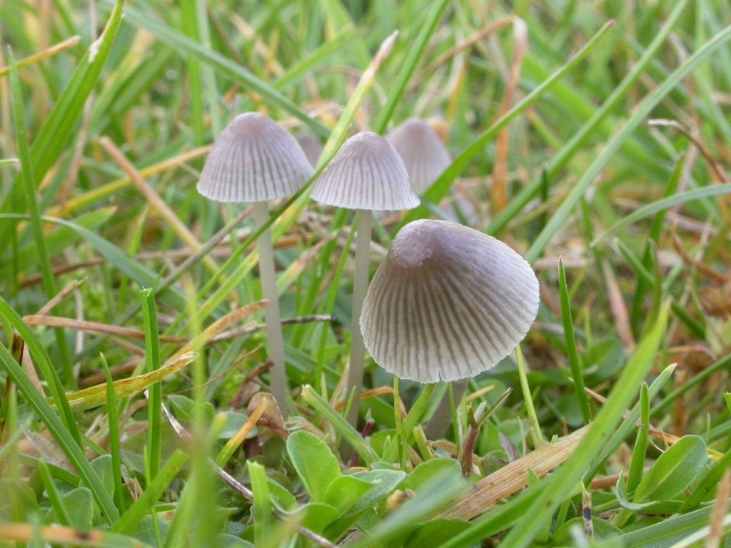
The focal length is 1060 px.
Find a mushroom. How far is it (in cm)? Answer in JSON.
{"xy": [259, 183], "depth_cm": 14.6}
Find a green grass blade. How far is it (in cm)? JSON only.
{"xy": [35, 217], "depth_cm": 15.0}
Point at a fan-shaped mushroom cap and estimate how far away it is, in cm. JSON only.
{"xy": [447, 302], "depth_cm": 13.1}
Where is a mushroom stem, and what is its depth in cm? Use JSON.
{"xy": [358, 307], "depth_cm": 15.2}
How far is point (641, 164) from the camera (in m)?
0.220
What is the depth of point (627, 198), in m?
0.236
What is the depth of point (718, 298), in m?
0.174
